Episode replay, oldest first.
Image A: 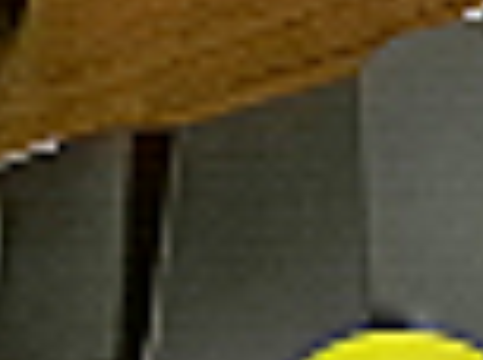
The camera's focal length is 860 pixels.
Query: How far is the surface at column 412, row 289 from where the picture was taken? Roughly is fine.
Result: about 49 centimetres
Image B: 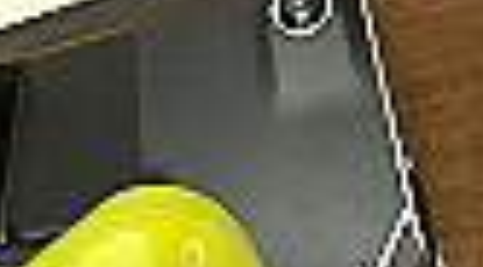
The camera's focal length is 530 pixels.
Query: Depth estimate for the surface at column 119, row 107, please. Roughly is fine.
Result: about 57 centimetres
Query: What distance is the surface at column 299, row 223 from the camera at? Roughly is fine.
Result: about 45 centimetres
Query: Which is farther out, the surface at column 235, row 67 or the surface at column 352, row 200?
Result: the surface at column 235, row 67
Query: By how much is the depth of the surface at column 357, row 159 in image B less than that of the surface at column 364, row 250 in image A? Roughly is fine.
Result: 11 centimetres
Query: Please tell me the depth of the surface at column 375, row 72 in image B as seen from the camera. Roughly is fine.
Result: about 47 centimetres
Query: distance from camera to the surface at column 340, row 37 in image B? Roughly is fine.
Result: about 48 centimetres
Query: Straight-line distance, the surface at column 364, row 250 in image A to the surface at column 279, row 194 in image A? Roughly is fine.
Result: about 9 centimetres
